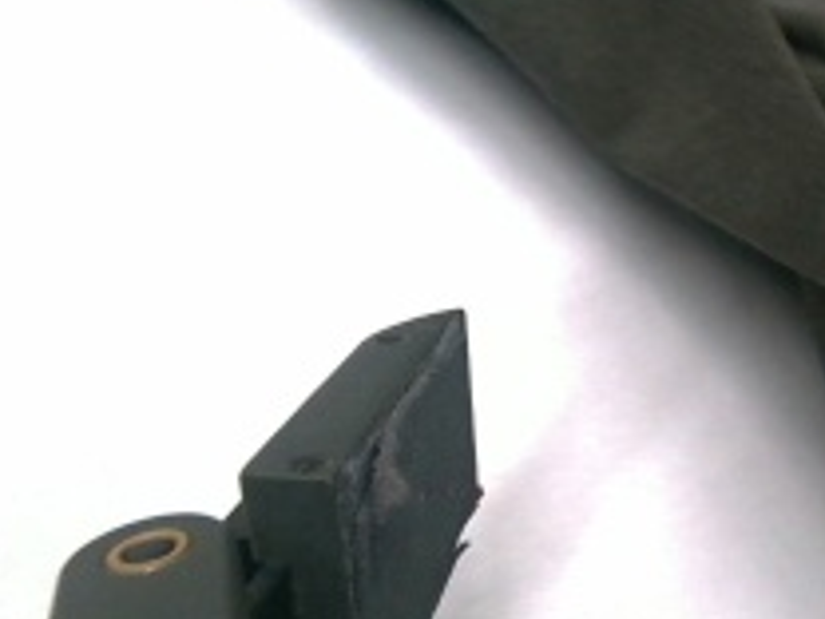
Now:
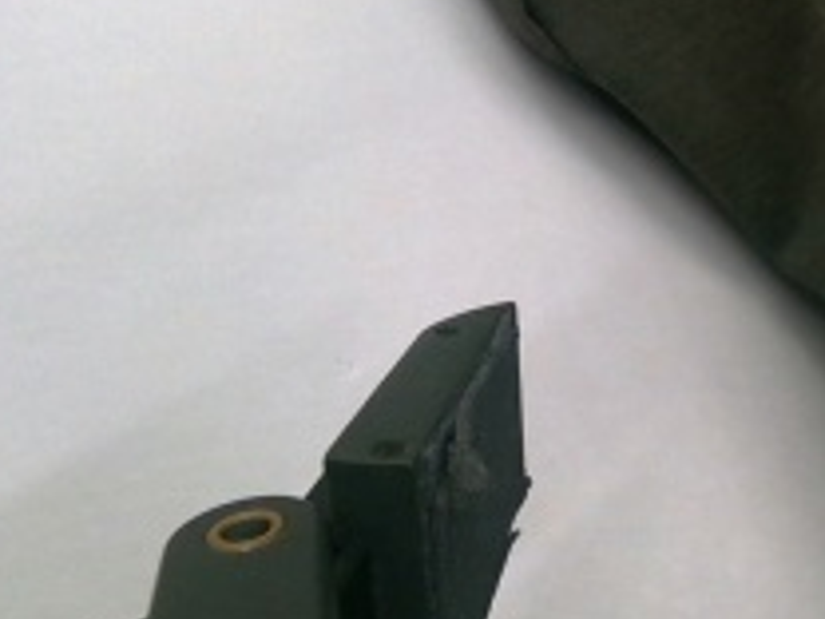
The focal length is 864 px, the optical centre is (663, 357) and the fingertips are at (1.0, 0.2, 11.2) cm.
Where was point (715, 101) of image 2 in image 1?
out of view
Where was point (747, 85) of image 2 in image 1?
out of view
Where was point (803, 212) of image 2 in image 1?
[650, 89]
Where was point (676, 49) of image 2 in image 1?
out of view
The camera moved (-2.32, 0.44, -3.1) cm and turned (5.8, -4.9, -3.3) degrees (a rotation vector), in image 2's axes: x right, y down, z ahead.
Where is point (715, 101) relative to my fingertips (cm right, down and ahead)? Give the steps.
Same point in image 1: out of view, so can't triangulate
Depth by eye ≈ 21.0 cm
Right of the camera = (x − centre x) × depth / focal length = (715 − 663) × 21.0 / 864 = 1.3 cm
Down from the camera = (y − centre y) × depth / focal length = (101 − 357) × 21.0 / 864 = -6.2 cm
Offset = (right, down, depth) − fingertips = (1.3, -6.2, 21.0) − (1.0, 0.2, 11.2) = (0.3, -6.4, 9.8) cm
Between the fingers? no
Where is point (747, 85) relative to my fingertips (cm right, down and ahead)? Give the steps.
Same point in image 1: out of view, so can't triangulate
Depth by eye ≈ 20.8 cm
Right of the camera = (x − centre x) × depth / focal length = (747 − 663) × 20.8 / 864 = 2.0 cm
Down from the camera = (y − centre y) × depth / focal length = (85 − 357) × 20.8 / 864 = -6.5 cm
Offset = (right, down, depth) − fingertips = (2.0, -6.5, 20.8) − (1.0, 0.2, 11.2) = (1.0, -6.7, 9.6) cm
Between the fingers? no
